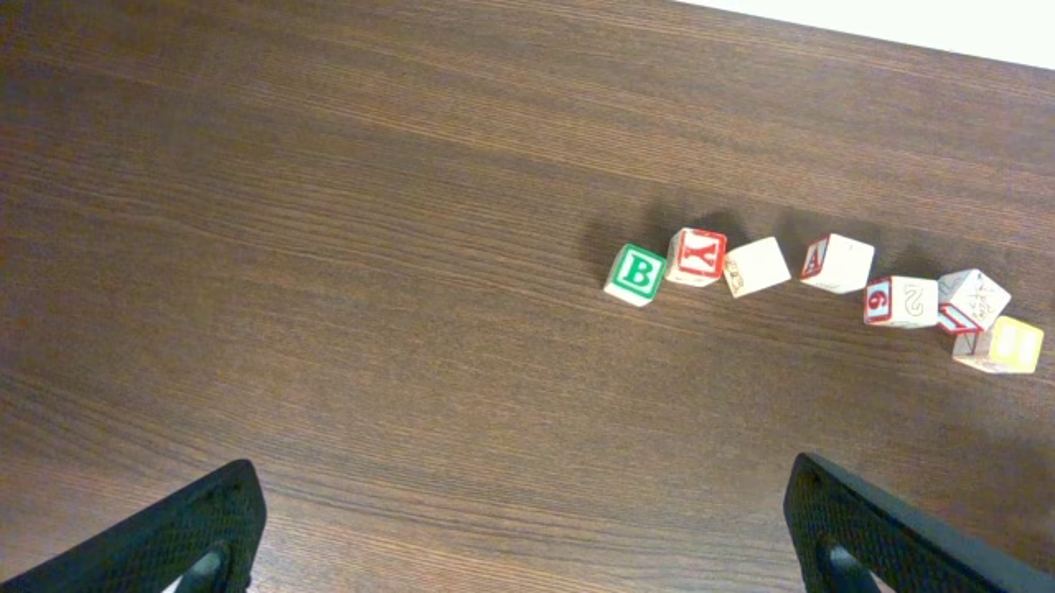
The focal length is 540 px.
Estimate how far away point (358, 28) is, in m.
0.41
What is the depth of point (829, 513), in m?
0.08
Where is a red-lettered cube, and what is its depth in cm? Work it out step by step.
Pixel: (694, 254)
Edges: (667, 253), (723, 261)
Span in the image = √((723 − 667)² + (261 − 253)²) = 57 px
True span ≈ 3.6 cm
Distance = focal length × true span ÷ span in the image = 540 × 3.6 ÷ 57 = 34.1 cm
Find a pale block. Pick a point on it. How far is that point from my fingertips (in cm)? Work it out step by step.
Where the fingertips would meet: pixel (523, 487), depth ≈ 9.5 cm
Pale block: pixel (755, 269), depth ≈ 35.1 cm
Forward = object depth − fingertip depth = 35.1 − 9.5 = 25.6 cm
Right of the fingertips ≈ 15.0 cm
Down from the fingertips ≈ -5.3 cm
Straight-line distance = √(forward² + right² + down²) = √(25.6² + 15.0² + (-5.3)²) = 30.1 cm
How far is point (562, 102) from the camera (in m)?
0.40
